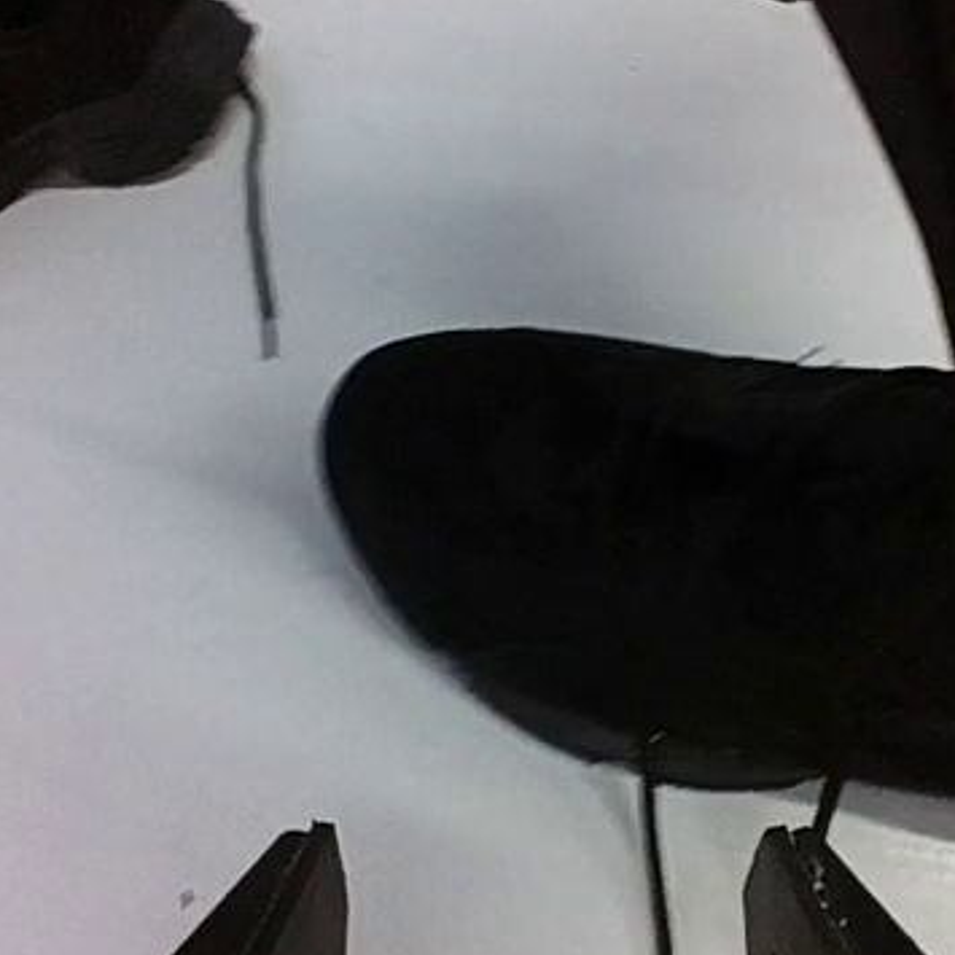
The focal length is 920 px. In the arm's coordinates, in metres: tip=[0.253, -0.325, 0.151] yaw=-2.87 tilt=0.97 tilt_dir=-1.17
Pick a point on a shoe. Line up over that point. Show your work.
Shoe: pixel (663, 552)
Spot straight below the gripper: (666, 871)
Gap right in the picture ≈ 0.007 m
Gap up in the picture ≈ 0.066 m
Picture right, in the arm's axes = (cos(yaw), sin(yaw)) = (cos(-2.87), sin(-2.87)) = (-0.963, -0.268)
Picture up, in the arm's axes = (-sin(yaw), cos(yaw)) = (0.268, -0.963)
Move = gap right · picture right + gap up · picture up = 0.007 · (-0.963, -0.268) + 0.066 · (0.268, -0.963) = (0.011, -0.065) m
New position = tip + move = (0.253, -0.325) + (0.011, -0.065) = (0.264, -0.390) m
Length of the move = √(0.011² + (-0.065)²) = 0.066 m
Lined up before moving (within 0.02 m)? 0.066 ≥ 0.02, so no
